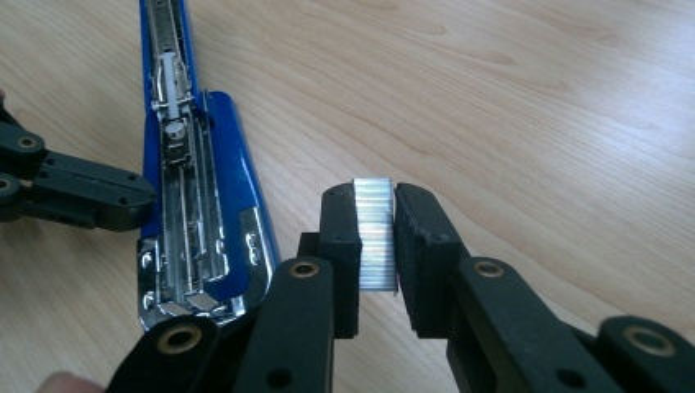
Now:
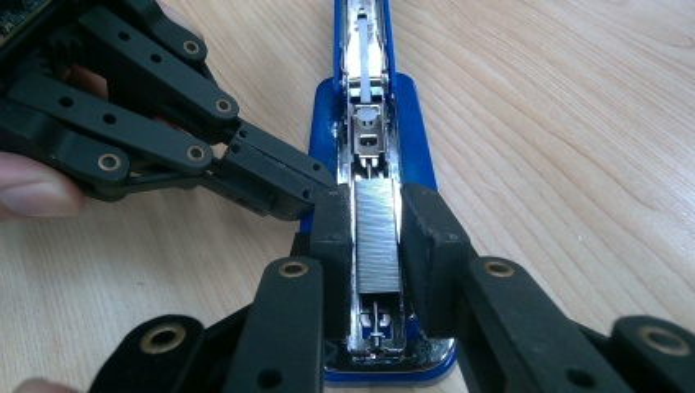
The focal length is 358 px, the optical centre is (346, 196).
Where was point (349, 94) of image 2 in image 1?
[161, 115]
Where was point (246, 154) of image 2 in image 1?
[55, 178]
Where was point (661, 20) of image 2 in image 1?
[420, 16]
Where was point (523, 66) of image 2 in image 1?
[323, 67]
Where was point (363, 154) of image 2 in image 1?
[172, 160]
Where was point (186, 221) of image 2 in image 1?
[35, 260]
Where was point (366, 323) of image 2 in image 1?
[192, 291]
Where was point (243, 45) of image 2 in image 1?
[76, 93]
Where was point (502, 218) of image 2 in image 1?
[315, 187]
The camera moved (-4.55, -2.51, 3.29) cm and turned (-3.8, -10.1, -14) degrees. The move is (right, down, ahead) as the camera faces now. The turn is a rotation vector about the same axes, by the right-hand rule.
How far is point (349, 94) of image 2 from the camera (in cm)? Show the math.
Match in image 1: (161, 115)
Lens distortion: small
Without the rotation = (161, 115) rotated by (3.8, 10.1, 14) degrees = (258, 63)
Shift in x = 258 - 349 = -91 px
Pixels from centre = 258 - 346 = -88 px
Depth = (focal length * move right - pixels from centre * move ahead) / shift = (358 * (-4.55) - (-88) * 3.29) / (-91) = (-1628.9 - (-289.52)) / (-91) = -1339.38 / (-91) = 14.7 cm
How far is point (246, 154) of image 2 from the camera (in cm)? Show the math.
Match in image 1: (55, 178)
Lens distortion: small
Without the rotation = (55, 178) rotated by (3.8, 10.1, 14) degrees = (158, 102)
Shift in x = 158 - 246 = -88 px
Pixels from centre = 158 - 346 = -188 px
Depth = (focal length * move right - pixels from centre * move ahead) / shift = (358 * (-4.55) - (-188) * 3.29) / (-88) = (-1628.9 - (-618.52)) / (-88) = -1010.38 / (-88) = 11.5 cm
